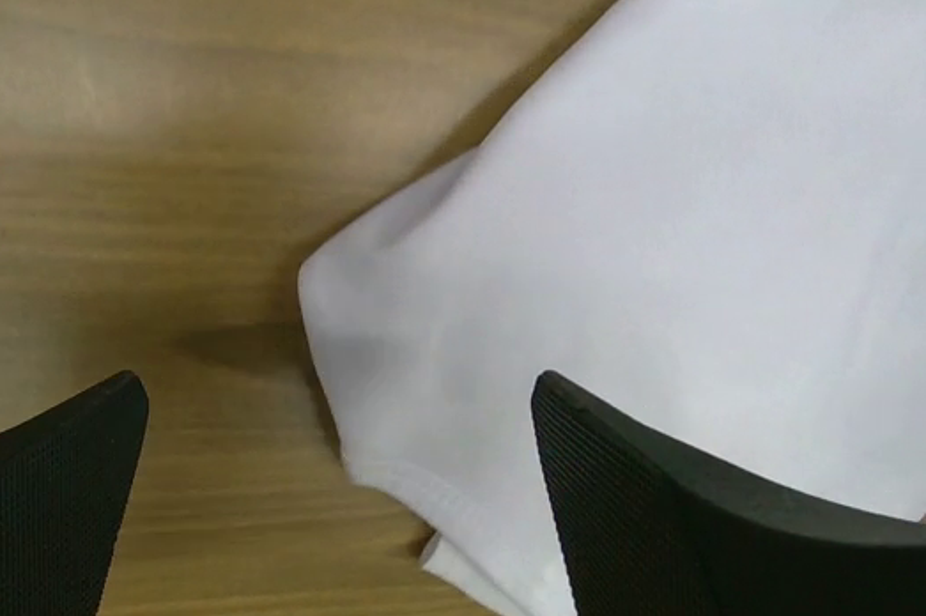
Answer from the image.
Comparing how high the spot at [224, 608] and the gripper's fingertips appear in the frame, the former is lower.
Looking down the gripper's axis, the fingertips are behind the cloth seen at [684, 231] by 8.1 cm.
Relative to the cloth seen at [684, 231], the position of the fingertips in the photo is lower.
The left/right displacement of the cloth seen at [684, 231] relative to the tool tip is 11.1 cm right.
